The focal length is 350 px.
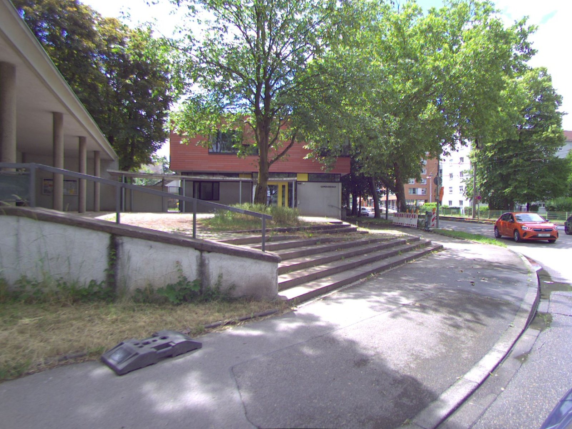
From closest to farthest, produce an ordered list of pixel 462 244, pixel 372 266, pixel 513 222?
1. pixel 372 266
2. pixel 462 244
3. pixel 513 222

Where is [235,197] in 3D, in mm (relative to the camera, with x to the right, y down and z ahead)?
(-4283, -1357, 30085)

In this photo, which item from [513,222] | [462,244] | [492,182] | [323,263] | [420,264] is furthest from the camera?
[492,182]

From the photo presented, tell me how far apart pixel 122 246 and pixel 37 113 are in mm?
11855

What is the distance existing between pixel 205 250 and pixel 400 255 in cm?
615

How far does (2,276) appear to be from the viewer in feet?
13.4

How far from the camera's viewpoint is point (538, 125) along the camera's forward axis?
41871 mm

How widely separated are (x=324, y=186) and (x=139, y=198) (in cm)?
1419

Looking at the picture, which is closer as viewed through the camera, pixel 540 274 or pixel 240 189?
pixel 540 274

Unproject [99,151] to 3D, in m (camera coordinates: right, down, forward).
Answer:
(-11.35, -3.74, 22.05)

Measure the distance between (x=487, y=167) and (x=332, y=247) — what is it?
159 ft

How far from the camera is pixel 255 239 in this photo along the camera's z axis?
24.0 ft

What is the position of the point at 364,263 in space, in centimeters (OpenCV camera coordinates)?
(173, 103, 773)

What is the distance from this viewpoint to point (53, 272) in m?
4.21

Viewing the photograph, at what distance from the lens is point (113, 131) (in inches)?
1065

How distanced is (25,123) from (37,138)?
13.0 feet

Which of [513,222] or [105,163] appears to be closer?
[513,222]

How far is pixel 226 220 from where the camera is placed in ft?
35.2

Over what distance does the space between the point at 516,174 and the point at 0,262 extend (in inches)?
2030

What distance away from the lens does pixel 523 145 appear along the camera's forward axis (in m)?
43.7

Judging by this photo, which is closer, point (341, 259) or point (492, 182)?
point (341, 259)

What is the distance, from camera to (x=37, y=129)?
1590 centimetres

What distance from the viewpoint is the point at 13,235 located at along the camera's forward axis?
13.7 feet
